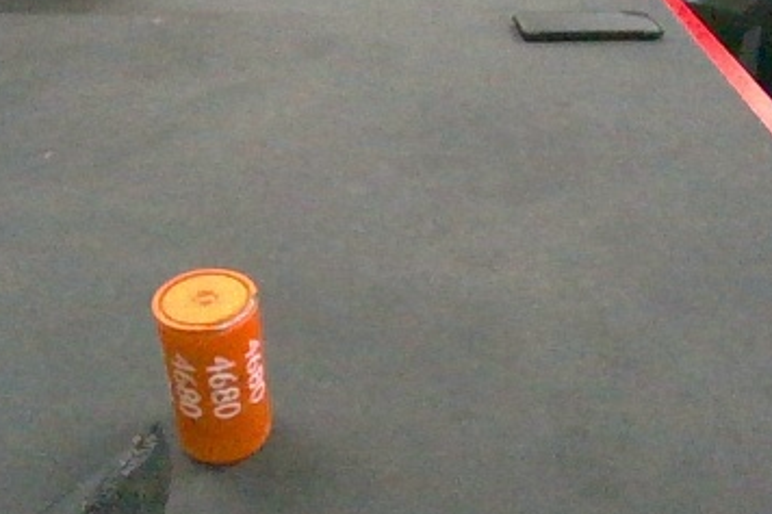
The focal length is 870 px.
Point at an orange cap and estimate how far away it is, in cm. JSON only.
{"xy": [213, 365], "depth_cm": 37.0}
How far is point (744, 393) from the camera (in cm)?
46.0
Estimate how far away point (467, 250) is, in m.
0.587
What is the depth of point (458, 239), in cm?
59.9
